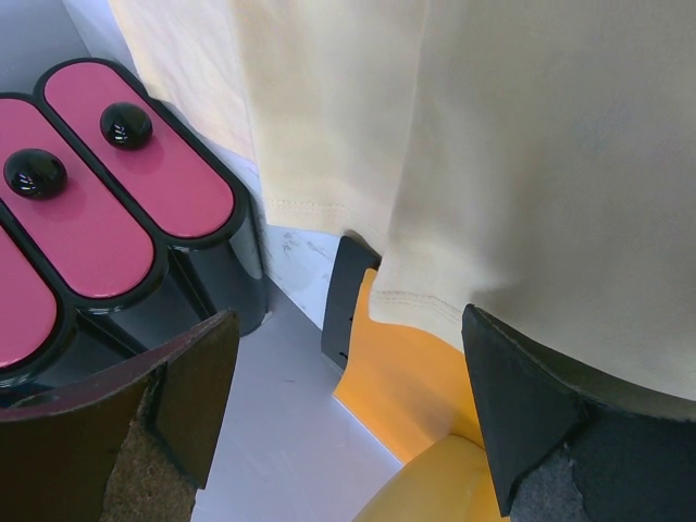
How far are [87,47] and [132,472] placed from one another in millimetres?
411

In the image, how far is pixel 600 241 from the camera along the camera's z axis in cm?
10.3

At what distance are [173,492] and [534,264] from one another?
11.1cm

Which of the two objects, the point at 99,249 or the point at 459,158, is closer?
the point at 459,158

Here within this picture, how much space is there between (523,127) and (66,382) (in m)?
0.274

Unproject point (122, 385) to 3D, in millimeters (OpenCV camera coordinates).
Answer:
(-44, 23, 80)

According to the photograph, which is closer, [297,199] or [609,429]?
[609,429]

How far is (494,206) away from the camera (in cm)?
12.2

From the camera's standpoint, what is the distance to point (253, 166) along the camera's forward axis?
0.815 ft

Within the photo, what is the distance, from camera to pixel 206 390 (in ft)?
0.374

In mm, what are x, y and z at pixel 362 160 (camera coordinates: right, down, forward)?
(3, -38, 159)

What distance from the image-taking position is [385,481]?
0.373 m

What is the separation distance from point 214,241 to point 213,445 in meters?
0.163

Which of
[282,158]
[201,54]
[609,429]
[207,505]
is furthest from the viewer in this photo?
[207,505]

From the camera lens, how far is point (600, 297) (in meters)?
0.114

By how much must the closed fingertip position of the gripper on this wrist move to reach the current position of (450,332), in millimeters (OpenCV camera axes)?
(40, 9, 19)

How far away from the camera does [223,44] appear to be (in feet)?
0.599

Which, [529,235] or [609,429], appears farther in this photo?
[529,235]

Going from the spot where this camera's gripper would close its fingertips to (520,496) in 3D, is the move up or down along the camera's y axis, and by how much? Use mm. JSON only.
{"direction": "down", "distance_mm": 36}

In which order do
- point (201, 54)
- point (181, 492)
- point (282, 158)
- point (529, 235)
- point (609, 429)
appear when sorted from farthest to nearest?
point (201, 54) → point (282, 158) → point (529, 235) → point (181, 492) → point (609, 429)

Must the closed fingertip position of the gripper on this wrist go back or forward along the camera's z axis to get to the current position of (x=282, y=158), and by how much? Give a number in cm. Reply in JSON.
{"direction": "forward", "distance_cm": 2.5}

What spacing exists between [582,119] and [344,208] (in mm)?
111

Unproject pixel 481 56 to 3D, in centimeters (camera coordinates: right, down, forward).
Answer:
(2.9, -4.7, 9.6)

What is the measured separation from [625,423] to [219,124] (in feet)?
0.749

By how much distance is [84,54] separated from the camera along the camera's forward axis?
0.369 meters

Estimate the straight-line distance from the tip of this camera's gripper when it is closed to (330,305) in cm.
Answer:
11.0

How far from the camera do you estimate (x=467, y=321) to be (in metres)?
0.144
